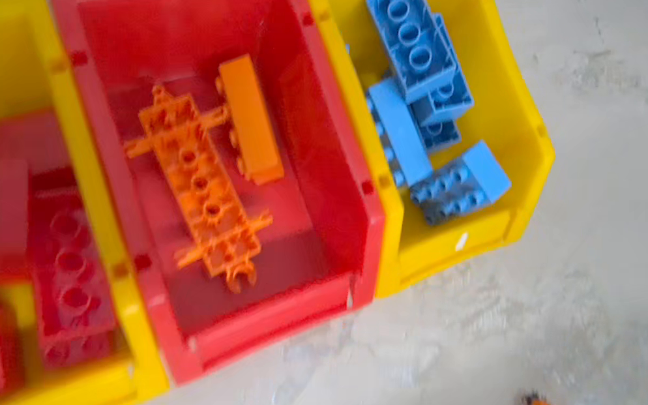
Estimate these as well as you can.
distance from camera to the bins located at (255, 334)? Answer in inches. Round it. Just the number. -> 9
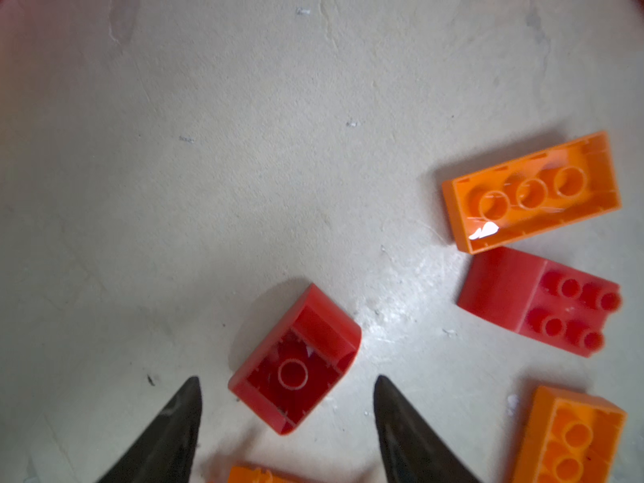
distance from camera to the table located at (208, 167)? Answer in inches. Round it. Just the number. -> 5
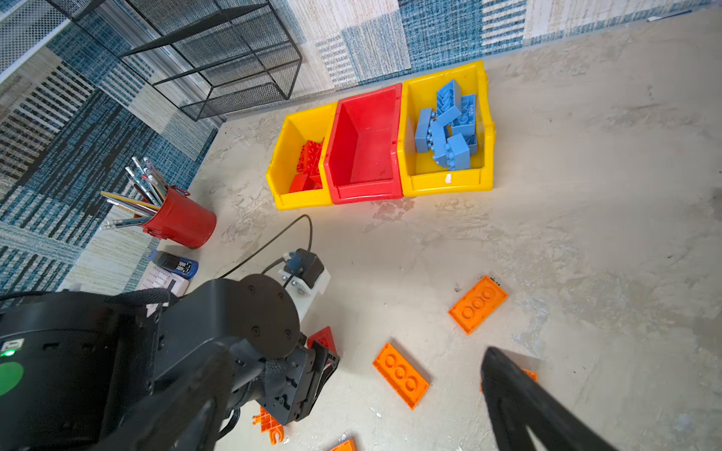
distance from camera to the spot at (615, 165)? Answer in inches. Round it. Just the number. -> 13
